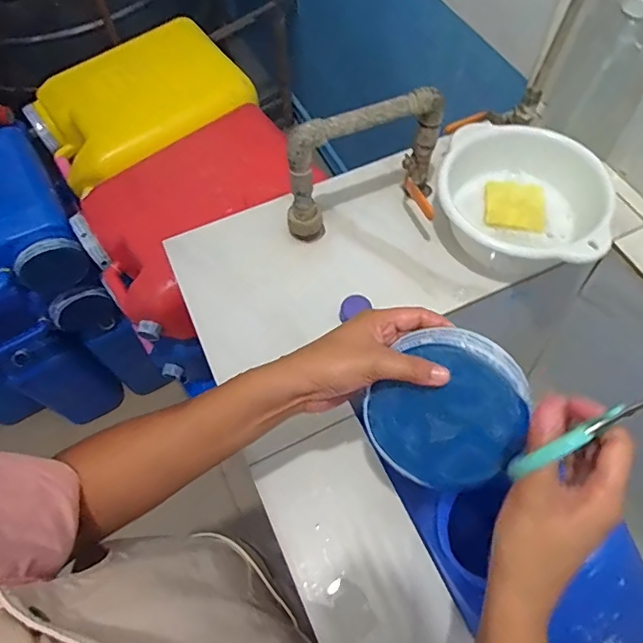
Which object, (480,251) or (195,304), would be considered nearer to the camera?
(195,304)

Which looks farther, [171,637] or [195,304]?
[195,304]

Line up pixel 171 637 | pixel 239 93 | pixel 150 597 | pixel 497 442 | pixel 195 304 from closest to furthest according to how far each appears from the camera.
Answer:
pixel 171 637 → pixel 150 597 → pixel 497 442 → pixel 195 304 → pixel 239 93

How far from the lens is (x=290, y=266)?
0.669 meters

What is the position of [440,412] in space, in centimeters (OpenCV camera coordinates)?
(8.9, 6.9, 37.3)

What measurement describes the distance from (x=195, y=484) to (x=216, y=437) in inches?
47.39

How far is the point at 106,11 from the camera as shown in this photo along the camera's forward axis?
1474mm

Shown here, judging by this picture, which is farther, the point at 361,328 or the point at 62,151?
the point at 62,151

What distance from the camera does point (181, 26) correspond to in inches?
41.76

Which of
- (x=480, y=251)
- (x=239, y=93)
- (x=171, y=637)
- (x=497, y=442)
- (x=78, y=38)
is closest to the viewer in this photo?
(x=171, y=637)

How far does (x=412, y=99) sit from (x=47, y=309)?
2.901ft

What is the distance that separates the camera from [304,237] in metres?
0.660

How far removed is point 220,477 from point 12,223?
2.985ft

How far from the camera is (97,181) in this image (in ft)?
3.177

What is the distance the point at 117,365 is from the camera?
4.214 ft

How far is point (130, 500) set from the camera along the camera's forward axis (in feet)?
1.260

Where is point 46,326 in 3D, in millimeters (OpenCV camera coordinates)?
(-603, 12, 1087)

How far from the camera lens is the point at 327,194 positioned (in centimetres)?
71.4

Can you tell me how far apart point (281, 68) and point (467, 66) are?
0.959 metres

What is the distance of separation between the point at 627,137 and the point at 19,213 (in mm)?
1028

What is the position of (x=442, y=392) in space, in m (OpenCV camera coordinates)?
(0.090, 0.053, 0.368)

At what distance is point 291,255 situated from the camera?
0.674 meters

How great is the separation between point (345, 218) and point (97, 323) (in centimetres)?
75.5
